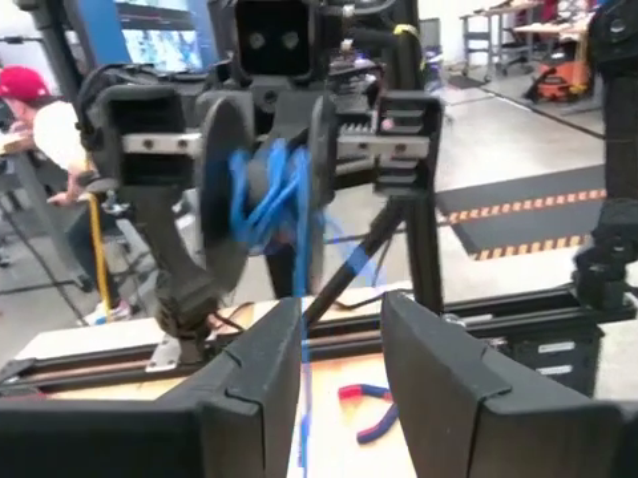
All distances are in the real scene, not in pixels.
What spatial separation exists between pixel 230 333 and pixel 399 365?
0.648 m

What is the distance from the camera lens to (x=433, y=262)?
0.569 m

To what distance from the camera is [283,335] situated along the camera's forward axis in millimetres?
80

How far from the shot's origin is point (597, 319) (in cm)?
60.0

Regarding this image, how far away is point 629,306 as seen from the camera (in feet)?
1.960

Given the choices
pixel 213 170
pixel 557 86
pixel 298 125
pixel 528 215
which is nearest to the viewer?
pixel 213 170

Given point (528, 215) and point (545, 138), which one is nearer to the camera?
point (528, 215)

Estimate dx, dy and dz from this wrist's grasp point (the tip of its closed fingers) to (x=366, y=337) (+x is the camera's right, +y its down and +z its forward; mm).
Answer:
(64, 130, 544)

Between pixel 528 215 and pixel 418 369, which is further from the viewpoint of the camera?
pixel 528 215

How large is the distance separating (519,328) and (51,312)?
2.765 meters

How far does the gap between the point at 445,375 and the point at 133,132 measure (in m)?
0.231

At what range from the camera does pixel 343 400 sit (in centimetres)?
56.8

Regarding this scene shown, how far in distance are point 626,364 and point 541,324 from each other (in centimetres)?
116.1

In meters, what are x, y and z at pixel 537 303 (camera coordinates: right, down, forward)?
(0.326, 0.096, 0.650)

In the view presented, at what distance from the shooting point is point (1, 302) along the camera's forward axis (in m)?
2.817

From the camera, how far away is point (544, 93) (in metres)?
4.621

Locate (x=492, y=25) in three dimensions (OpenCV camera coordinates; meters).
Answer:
(2.109, -2.603, 5.302)

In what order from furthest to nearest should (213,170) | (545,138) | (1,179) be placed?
(545,138)
(1,179)
(213,170)

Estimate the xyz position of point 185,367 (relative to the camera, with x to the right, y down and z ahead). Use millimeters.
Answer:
(-208, 199, 658)

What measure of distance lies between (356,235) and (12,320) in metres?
2.185

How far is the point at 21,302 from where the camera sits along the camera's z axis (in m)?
2.768

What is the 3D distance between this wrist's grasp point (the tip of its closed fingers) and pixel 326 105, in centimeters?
14.0

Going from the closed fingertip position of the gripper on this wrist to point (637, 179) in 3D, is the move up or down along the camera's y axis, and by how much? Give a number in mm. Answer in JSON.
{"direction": "up", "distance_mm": 92}

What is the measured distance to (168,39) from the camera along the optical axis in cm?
107.1

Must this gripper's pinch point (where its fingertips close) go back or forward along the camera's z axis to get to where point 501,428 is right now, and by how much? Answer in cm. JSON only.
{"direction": "back", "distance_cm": 5.4}

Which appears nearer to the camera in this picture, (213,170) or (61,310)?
(213,170)

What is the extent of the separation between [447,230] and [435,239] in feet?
6.734
